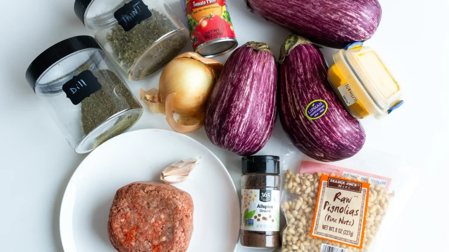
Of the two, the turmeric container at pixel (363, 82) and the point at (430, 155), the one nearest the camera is the turmeric container at pixel (363, 82).
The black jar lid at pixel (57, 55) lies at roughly 45.2 centimetres from the camera.
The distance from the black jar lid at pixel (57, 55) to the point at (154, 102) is 11.8 centimetres.
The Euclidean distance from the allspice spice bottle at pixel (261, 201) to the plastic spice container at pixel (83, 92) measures 23.3 centimetres.
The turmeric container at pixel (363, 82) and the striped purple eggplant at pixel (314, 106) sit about 5.7 centimetres from each other.
